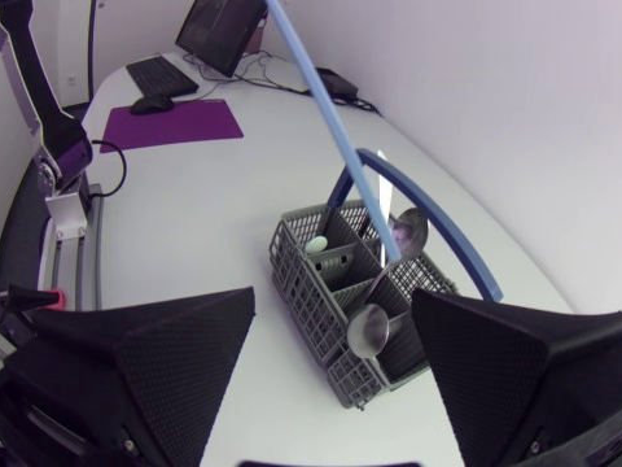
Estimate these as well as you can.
range point (244, 241) to the metal spoon bowl at (407, 234): 25.7 cm
range point (248, 23) to point (483, 287): 91.9 cm
range point (503, 100) to point (226, 247): 75.8 cm
range point (290, 126) to point (534, 275): 75.0 cm
